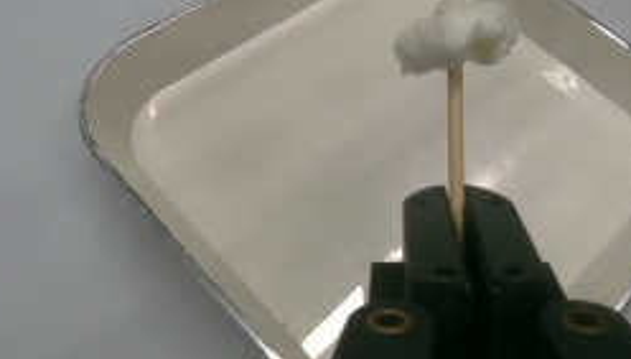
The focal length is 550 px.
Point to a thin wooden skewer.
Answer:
(454,126)

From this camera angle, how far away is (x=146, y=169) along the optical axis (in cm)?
16.8

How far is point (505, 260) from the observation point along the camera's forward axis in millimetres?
76

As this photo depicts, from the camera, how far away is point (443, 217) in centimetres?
9.2

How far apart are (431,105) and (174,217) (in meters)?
0.087

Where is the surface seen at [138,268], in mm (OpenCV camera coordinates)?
(-46, 24, 154)

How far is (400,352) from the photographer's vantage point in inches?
2.50

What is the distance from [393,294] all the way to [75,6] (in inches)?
6.78

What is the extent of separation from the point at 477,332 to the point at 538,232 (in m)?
0.089

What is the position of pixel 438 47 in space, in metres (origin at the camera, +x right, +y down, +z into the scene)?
(0.020, -0.021, 0.088)

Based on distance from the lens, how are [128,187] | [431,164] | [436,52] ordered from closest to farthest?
[436,52]
[128,187]
[431,164]

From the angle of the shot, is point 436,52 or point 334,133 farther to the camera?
point 334,133

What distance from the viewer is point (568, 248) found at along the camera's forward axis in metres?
0.154

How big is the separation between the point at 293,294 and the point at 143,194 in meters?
0.047

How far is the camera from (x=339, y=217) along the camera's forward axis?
0.523ft

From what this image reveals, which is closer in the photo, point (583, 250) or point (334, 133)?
point (583, 250)

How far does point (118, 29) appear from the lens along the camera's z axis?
0.655 ft

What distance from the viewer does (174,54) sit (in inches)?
7.08
